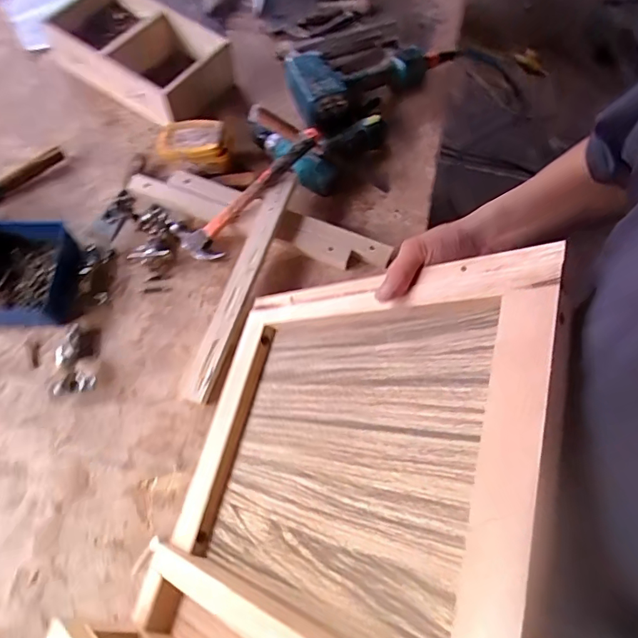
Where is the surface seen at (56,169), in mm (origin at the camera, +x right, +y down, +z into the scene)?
(-443, -253, 800)

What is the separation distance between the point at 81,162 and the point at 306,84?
415 mm

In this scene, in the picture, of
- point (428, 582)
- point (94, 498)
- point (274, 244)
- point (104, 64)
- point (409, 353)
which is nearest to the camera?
point (428, 582)

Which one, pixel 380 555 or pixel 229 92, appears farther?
pixel 229 92

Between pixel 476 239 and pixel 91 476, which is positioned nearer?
pixel 476 239

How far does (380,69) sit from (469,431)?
2.505 feet

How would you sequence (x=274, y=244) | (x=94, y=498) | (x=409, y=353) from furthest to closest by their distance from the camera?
(x=274, y=244) > (x=94, y=498) > (x=409, y=353)

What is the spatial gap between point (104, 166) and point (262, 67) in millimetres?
348

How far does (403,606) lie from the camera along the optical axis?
31.5 cm

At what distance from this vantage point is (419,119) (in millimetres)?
852

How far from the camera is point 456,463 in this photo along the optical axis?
334 millimetres

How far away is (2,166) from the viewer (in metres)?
0.84

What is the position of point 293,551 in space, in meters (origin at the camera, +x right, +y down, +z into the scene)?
(-0.022, 0.200, 0.402)

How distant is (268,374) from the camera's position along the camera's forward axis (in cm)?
54.6

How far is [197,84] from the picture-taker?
0.81 metres

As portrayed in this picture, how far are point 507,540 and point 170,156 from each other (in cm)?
71.3

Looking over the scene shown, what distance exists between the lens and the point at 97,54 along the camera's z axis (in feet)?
2.72

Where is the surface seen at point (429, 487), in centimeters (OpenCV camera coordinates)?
(8.0, 12.3, 34.0)

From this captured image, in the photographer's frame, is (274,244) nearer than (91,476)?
No

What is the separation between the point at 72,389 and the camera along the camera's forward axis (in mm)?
640

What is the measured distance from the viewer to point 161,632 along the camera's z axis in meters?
0.45

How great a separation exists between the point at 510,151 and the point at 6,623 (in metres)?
2.30

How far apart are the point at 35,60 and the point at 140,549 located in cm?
93.3
